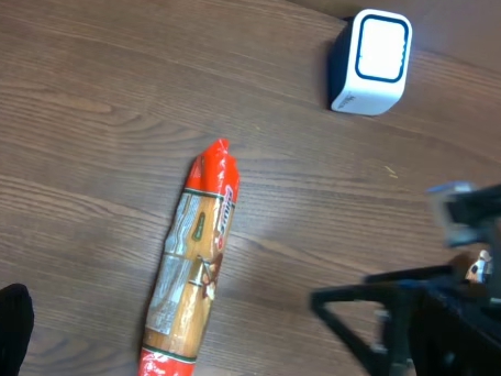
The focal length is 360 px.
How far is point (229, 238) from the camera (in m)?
0.459
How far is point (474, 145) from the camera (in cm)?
56.8
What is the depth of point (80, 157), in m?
0.444
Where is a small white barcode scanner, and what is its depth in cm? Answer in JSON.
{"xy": [368, 58], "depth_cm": 47.6}
